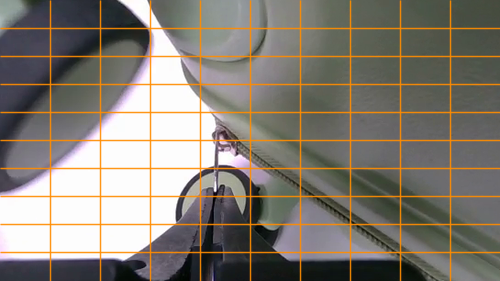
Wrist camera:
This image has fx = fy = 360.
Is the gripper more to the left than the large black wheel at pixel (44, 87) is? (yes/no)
No
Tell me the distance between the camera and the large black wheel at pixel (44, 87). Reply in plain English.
Estimated at 6.5 cm.
